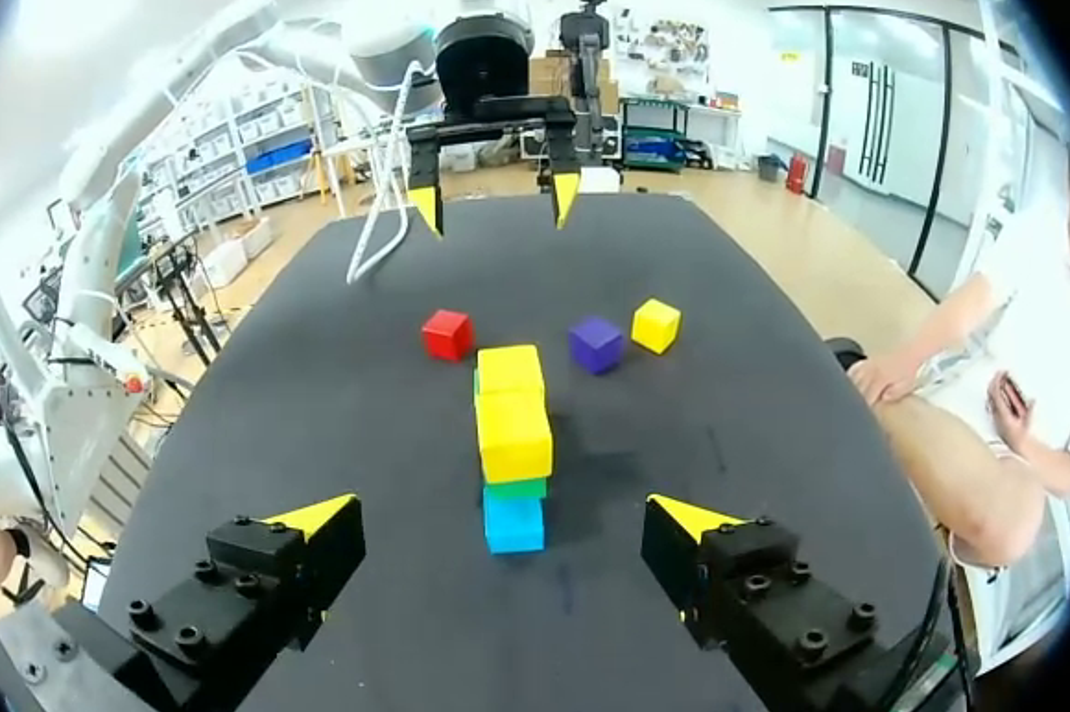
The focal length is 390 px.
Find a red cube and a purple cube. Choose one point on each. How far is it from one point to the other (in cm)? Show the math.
Red cube: pixel (451, 331), depth ≈ 31.4 cm
Purple cube: pixel (598, 342), depth ≈ 29.5 cm
Gap across the image ≈ 11.7 cm
Depth gap = 31.4 - 29.5 = 1.9 cm
Straight-line distance = √(gap across the image² + depth gap²) = √(11.7² + 1.9²) = 11.9 cm
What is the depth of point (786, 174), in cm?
342.9
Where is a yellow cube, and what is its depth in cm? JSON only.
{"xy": [655, 321], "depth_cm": 30.9}
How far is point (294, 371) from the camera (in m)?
0.333
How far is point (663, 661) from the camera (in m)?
0.147
